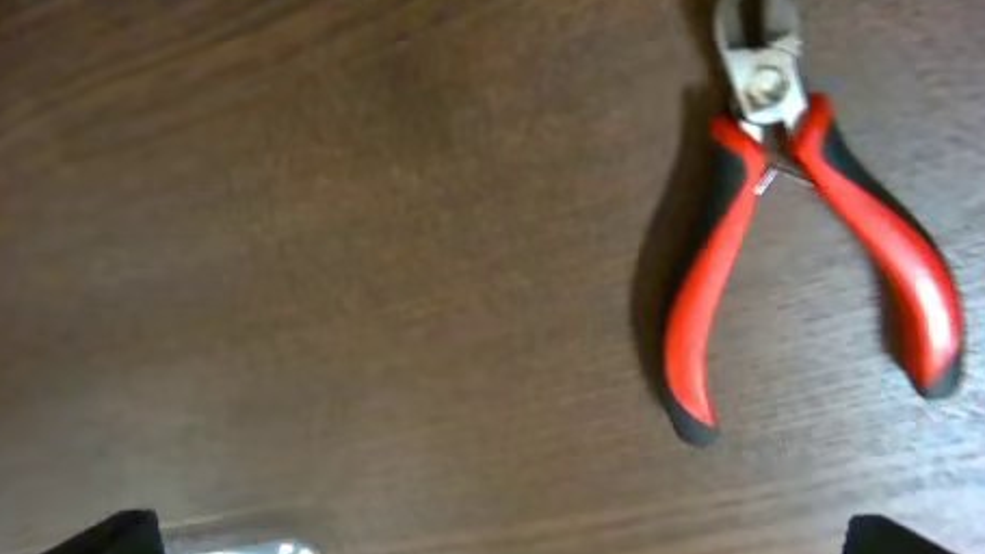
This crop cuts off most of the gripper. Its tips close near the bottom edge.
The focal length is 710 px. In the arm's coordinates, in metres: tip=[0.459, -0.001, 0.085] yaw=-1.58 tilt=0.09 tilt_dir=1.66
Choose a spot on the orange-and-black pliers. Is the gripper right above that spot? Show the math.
Orange-and-black pliers: at (776, 104)
Going straight down, the gripper lands at: (529, 273)
Error right in the picture ≈ 0.051 m
Error up in the picture ≈ 0.045 m
Picture right, in the arm's axes = (cos(yaw), sin(yaw)) = (cos(-1.58), sin(-1.58)) = (-0.009, -1.000)
Picture up, in the arm's axes = (-sin(yaw), cos(yaw)) = (1.000, -0.009)
Move = error right * picture right + error up * picture up = 0.051 * (-0.009, -1.000) + 0.045 * (1.000, -0.009) = (0.045, -0.051) m
Target = tip + move = (0.459, -0.001) + (0.045, -0.051) = (0.504, -0.052) m
Distance to move = sqrt(0.045^2 + (-0.051)^2) = 0.068 m
Lined up (within 0.02 m)? 0.068 >= 0.02, so no
